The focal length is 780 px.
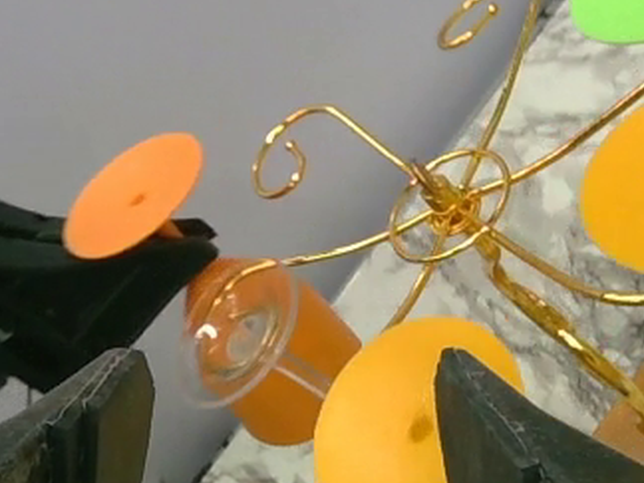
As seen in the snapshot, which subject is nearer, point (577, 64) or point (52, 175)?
point (52, 175)

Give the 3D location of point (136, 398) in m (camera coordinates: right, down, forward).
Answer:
(-0.032, 0.027, 0.134)

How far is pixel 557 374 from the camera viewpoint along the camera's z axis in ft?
2.03

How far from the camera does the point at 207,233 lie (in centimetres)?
38.2

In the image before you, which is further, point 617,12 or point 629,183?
point 617,12

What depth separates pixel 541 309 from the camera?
1.321 feet

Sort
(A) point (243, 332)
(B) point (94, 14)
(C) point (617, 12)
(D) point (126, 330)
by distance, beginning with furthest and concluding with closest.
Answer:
(B) point (94, 14), (D) point (126, 330), (A) point (243, 332), (C) point (617, 12)

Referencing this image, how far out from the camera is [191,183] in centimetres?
33.7

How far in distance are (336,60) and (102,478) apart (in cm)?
73.2

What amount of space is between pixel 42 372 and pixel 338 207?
20.77 inches

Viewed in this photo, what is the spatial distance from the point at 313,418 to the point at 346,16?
497mm

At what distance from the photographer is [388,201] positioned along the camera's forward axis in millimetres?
894

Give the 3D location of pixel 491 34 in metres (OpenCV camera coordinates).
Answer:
(0.196, -0.238, 0.905)

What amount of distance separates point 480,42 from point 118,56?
16.51 inches

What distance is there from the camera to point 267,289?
13.00 inches

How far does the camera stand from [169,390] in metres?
0.82

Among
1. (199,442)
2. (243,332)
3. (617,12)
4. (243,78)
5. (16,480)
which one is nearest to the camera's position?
(16,480)

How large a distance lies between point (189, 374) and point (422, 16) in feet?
2.05

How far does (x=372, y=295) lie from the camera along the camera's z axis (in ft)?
2.65

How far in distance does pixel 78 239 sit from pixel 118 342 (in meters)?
0.06

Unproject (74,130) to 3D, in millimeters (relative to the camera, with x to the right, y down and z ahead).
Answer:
(-219, -98, 691)

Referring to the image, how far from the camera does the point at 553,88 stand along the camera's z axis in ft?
2.63

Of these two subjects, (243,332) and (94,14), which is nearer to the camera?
(243,332)
